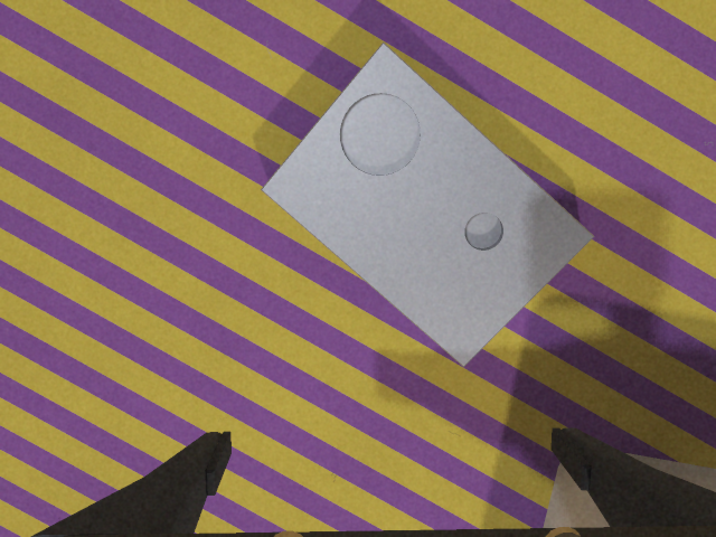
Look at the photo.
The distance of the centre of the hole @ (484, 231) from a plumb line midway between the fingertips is 4.3 cm.
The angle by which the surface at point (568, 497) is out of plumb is 0 deg.
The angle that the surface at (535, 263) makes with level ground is 0 deg.
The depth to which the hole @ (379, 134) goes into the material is 0.3 cm.
